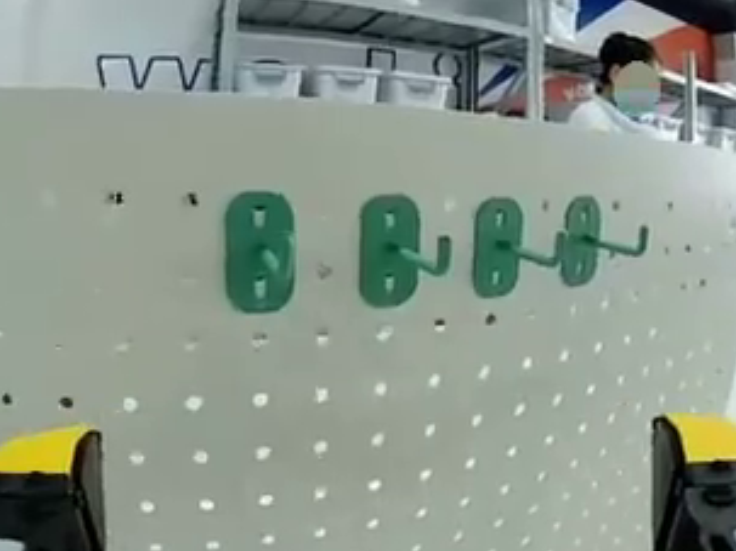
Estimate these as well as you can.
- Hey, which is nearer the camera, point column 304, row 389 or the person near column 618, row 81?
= point column 304, row 389
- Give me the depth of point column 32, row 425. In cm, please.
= 16.6
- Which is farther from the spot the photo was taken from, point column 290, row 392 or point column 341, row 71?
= point column 341, row 71
